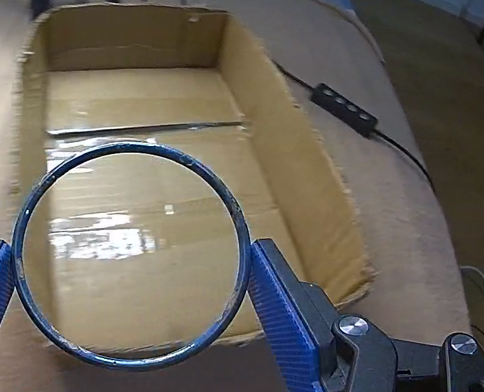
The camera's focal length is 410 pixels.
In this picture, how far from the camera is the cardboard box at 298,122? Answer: 26.8 cm
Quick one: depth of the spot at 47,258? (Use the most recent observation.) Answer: 21.5 cm
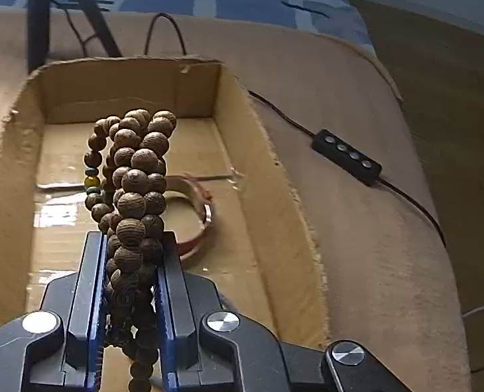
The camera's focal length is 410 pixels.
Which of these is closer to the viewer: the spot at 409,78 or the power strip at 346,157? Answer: the power strip at 346,157
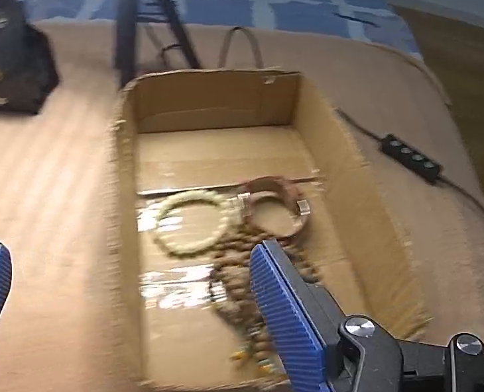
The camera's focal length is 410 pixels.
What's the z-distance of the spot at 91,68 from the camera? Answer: 44.3 cm
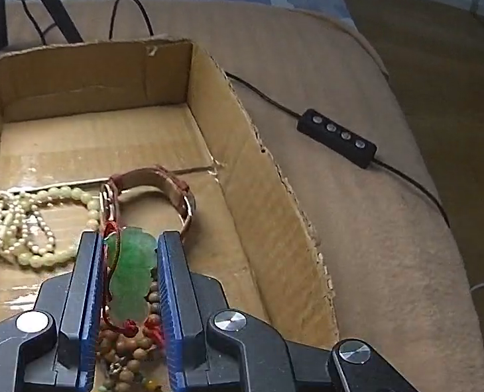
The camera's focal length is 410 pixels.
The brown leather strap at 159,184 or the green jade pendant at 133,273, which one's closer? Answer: the green jade pendant
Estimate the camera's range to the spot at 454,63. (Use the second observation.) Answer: 133.4 cm
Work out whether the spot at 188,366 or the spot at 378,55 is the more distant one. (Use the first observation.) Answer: the spot at 378,55
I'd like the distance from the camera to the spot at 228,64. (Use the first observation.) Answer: 34.4 cm
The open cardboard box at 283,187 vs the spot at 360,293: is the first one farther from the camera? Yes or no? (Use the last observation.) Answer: no
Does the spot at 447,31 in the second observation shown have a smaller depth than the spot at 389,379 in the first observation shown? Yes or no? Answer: no
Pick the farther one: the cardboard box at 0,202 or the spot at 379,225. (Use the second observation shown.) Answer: the spot at 379,225
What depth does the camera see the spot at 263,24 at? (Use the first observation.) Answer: 44.7 cm
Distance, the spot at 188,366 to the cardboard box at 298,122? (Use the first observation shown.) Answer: 16.6 cm
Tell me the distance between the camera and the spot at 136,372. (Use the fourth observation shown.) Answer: 18.1 cm
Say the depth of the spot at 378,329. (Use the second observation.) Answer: 27.1 cm
